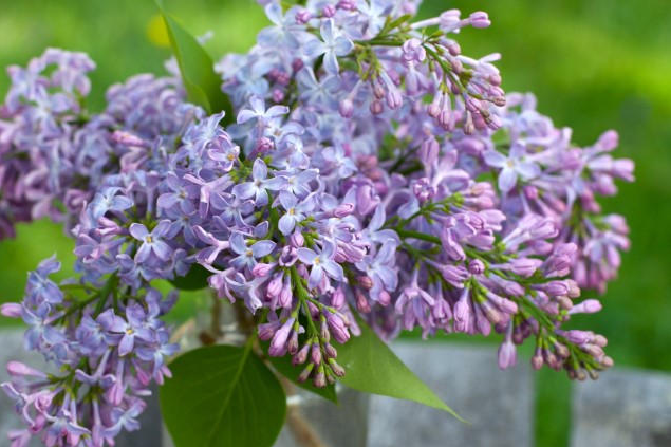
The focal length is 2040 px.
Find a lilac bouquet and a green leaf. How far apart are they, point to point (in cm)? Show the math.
Lilac bouquet: at (284, 219), depth ≈ 68.2 cm
Green leaf: at (192, 61), depth ≈ 75.7 cm
Difference across the image ≈ 7.0 cm
Depth difference = 75.7 - 68.2 = 7.5 cm
Straight-line distance = √(difference across the image² + depth difference²) = √(7.0² + 7.5²) = 10.3 cm
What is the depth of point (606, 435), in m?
0.983
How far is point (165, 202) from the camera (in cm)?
70.0
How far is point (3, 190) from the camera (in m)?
0.792
